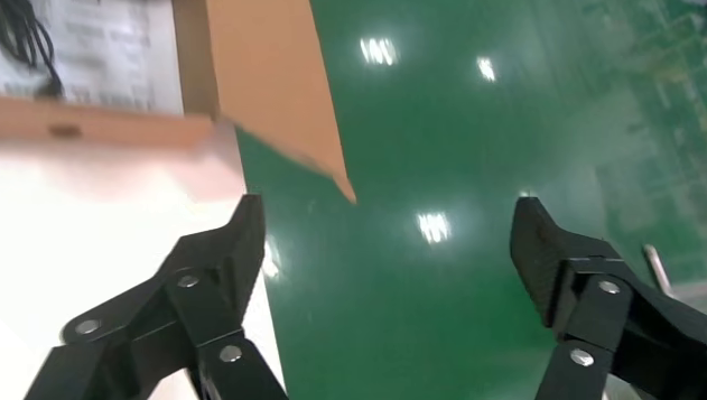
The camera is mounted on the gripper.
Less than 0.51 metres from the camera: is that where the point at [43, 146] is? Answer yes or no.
Yes
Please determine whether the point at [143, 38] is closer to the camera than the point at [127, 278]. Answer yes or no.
No
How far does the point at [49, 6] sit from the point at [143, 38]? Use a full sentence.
The vector from the point at [143, 38] to the point at [49, 6] has a length of 0.060 metres.
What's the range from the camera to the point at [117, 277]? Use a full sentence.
The point at [117, 277] lies at roughly 0.300 metres from the camera.
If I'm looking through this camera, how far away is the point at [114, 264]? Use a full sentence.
The distance from the camera to the point at [114, 264] is 0.301 metres.
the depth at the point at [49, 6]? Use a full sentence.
From the lens, the point at [49, 6] is about 0.326 metres away.
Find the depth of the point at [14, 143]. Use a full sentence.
Seen from the camera, the point at [14, 143] lies at a depth of 0.291 metres.
